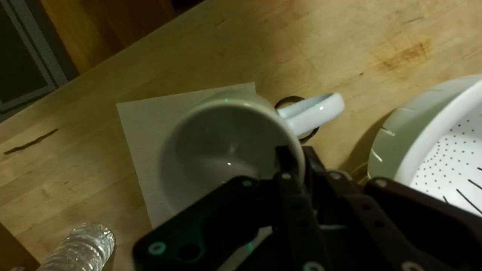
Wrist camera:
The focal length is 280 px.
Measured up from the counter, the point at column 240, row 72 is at 0 cm.
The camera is 35 cm above the counter.
